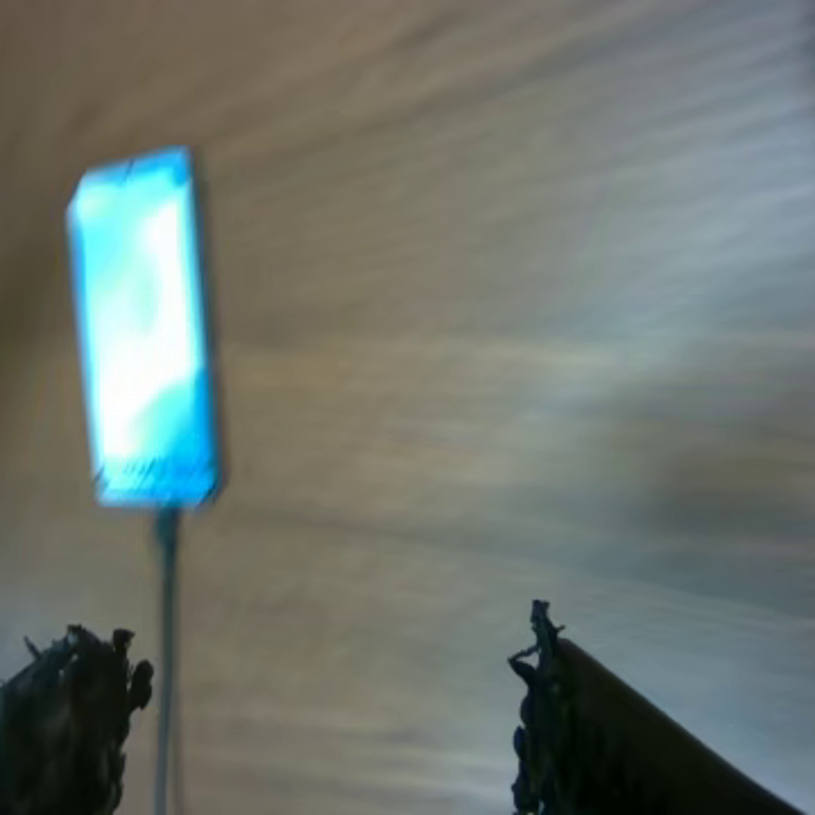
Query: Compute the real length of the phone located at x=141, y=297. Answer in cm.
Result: close to 16.8 cm
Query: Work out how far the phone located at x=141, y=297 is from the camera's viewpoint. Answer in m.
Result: Approximately 0.345 m.
